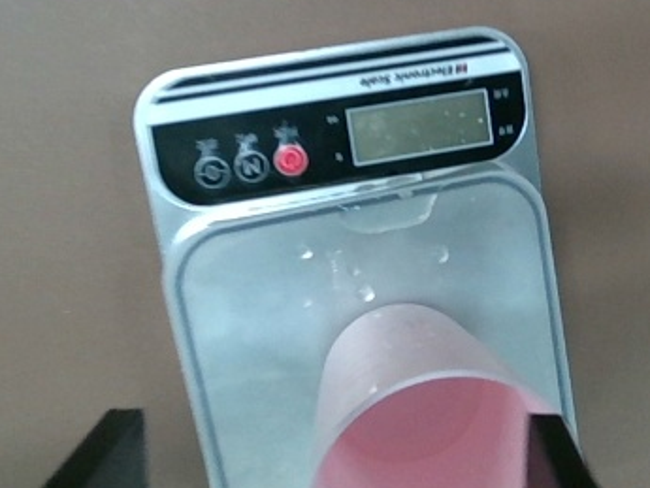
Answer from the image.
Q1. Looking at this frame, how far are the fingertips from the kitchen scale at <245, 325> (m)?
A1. roughly 0.109 m

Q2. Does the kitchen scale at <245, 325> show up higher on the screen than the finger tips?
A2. yes

